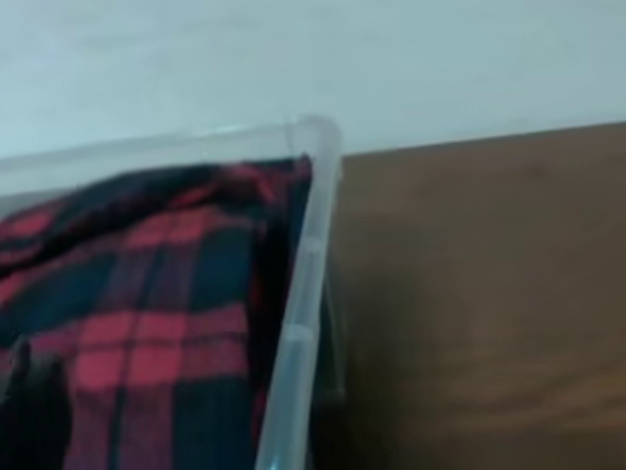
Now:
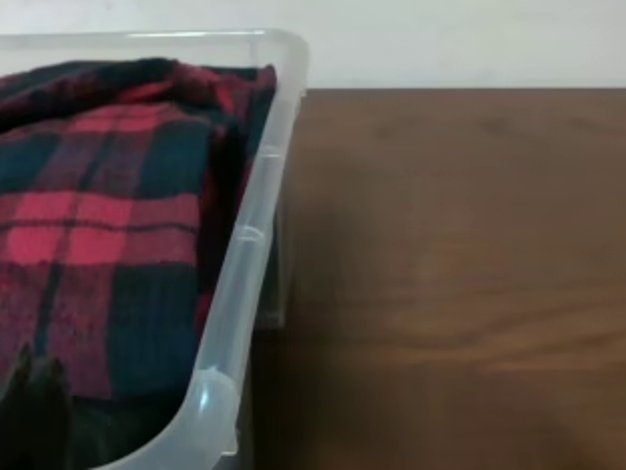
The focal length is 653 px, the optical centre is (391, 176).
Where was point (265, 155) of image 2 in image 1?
[307, 249]
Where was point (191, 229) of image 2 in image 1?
[241, 338]
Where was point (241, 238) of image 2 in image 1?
[289, 338]
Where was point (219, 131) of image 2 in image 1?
[261, 229]
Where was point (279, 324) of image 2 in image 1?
[341, 400]
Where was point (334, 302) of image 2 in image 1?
[392, 372]
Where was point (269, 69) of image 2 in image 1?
[305, 158]
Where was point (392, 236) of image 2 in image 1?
[443, 298]
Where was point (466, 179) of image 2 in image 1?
[512, 231]
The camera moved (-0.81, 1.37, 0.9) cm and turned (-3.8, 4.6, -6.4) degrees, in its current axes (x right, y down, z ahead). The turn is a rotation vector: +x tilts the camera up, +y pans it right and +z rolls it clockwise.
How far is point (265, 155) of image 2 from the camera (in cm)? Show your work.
In image 1: (307, 249)
Lens distortion: small
Without the rotation = (307, 249) rotated by (3.8, -4.6, 6.4) degrees = (248, 193)
Parallax in y = 193 - 155 = 38 px
Pixels from centre = 193 - 176 = 17 px
Depth = (focal length · move down - pixels from centre · move ahead) / parallax = (653 · 1.37 - 17 · 0.9) / 38 = (894.61 - 15.3) / 38 = 879.31 / 38 = 23.1 cm
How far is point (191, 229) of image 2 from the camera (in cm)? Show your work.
In image 1: (241, 338)
Lens distortion: small
Without the rotation = (241, 338) rotated by (3.8, -4.6, 6.4) degrees = (172, 275)
Parallax in y = 275 - 229 = 46 px
Pixels from centre = 275 - 176 = 99 px
Depth = (focal length · move down - pixels from centre · move ahead) / parallax = (653 · 1.37 - 99 · 0.9) / 46 = (894.61 - 89.1) / 46 = 805.51 / 46 = 17.5 cm
